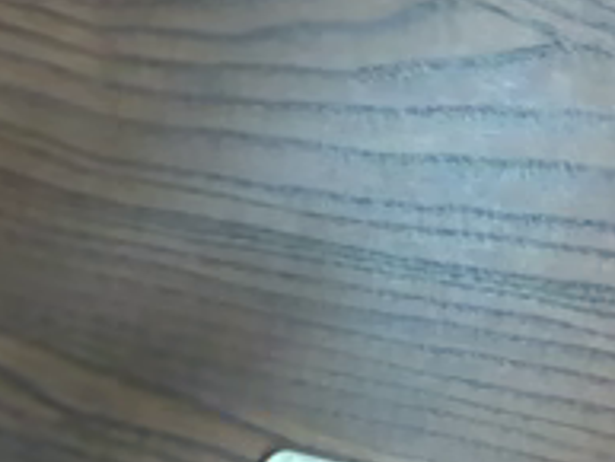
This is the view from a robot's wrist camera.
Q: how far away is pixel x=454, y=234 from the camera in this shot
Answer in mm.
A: About 276 mm.
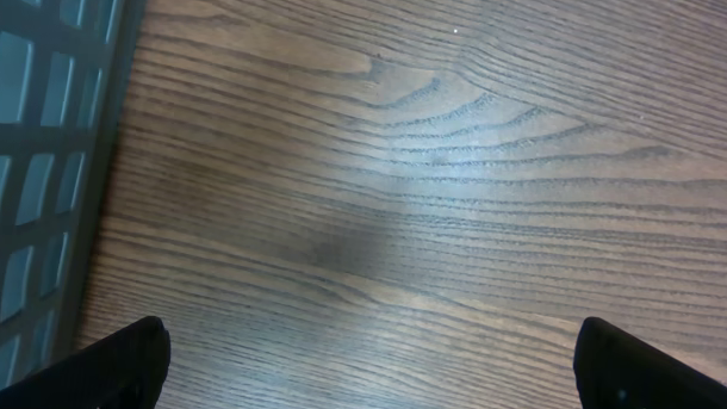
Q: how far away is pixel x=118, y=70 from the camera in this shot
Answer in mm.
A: About 194 mm.
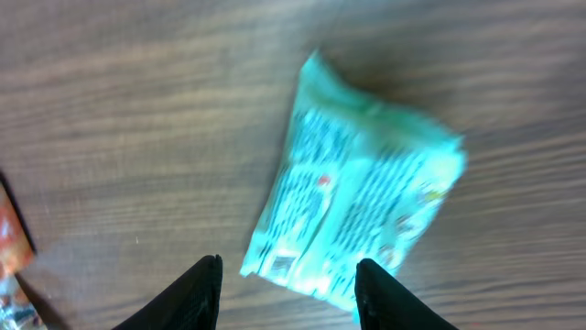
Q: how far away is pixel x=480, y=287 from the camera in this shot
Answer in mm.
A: About 168 mm.
